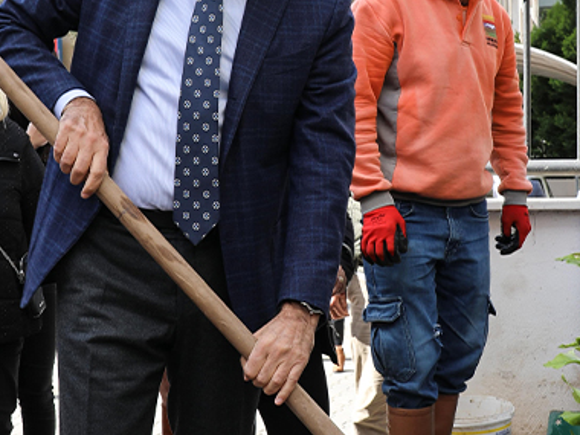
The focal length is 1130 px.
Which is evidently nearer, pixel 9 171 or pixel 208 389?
pixel 208 389

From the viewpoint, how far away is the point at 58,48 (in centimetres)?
436

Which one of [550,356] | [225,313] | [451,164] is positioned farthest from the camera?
[550,356]

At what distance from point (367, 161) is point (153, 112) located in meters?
1.38

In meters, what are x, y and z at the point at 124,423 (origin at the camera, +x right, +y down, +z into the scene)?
(-0.35, 0.44, 2.42)

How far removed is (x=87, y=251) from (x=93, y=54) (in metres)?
0.45

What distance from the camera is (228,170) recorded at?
2.53 metres

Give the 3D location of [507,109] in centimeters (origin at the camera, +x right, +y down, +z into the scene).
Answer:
(85, -42, 440)

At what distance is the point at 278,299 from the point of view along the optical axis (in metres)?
2.58

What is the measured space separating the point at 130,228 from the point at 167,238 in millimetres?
186

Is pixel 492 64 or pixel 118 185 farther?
pixel 492 64

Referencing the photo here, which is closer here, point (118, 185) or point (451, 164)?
point (118, 185)

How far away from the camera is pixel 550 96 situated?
18.1 meters

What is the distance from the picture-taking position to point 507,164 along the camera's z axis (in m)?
4.41

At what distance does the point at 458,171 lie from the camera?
3922 millimetres

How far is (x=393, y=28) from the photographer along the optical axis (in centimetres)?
392

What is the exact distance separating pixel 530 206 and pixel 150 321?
295 cm

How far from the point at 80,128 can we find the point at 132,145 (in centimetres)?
17

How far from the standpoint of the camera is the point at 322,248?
8.43 ft

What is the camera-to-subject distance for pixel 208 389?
2.51 m

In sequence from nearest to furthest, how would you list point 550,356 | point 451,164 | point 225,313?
point 225,313 → point 451,164 → point 550,356

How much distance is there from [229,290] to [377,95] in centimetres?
161

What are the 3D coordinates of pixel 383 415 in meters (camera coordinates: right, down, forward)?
(0.42, 0.88, 5.04)
